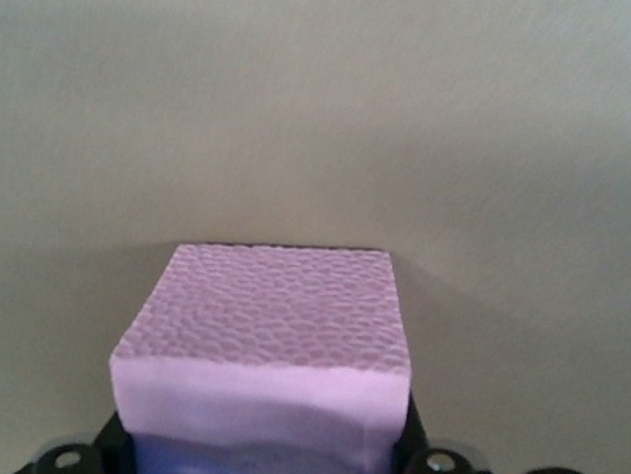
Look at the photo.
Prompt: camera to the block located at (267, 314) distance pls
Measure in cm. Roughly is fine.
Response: about 14cm

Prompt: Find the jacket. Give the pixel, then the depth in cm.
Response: I can't spot any jacket.

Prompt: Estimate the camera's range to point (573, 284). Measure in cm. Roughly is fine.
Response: about 18cm

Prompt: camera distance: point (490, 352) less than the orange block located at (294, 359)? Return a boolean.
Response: I don't see the orange block anywhere in the frame.

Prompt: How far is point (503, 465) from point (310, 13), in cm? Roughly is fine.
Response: about 15cm

